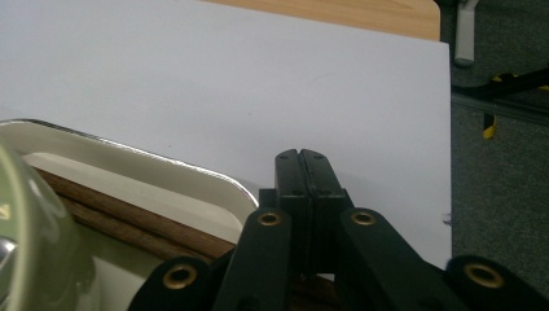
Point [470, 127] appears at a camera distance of 99 cm.
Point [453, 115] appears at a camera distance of 102 cm.
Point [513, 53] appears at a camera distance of 120 cm.
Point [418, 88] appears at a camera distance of 17 cm.
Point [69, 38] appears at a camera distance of 19 cm.
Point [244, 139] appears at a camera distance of 15 cm.
